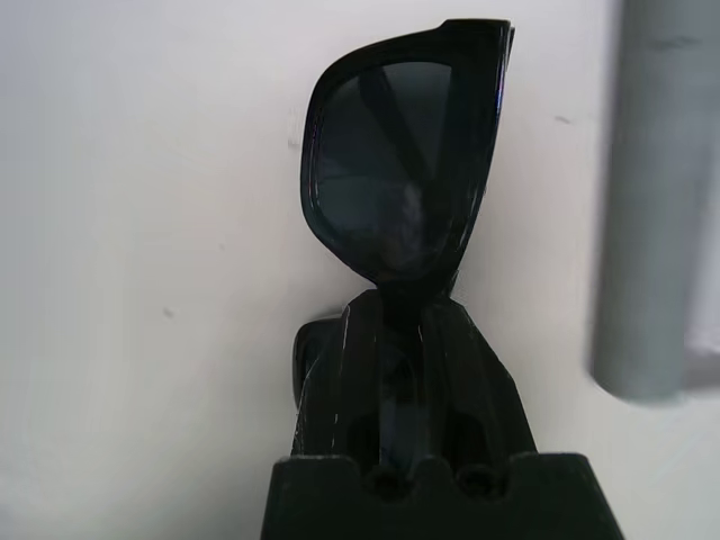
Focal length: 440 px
Report the depth value at point (528, 325). Measure in centimetres. 16.9 cm.
Looking at this photo, what's the depth of the black sunglasses at pixel (401, 190)? Measure in centimetres. 11.9 cm.
Compute the norm of the vector from point (323, 272) to the black sunglasses at pixel (401, 190). Measure in centimetres. 4.7 cm.
Point (109, 468) or point (260, 132): which one is nearer the camera? Point (260, 132).
Checking: how far is point (528, 325) from point (260, 132)? Measure in centimetres. 11.9 cm.
Quick one: depth of point (20, 269)? Measure in centimetres. 13.9 cm.
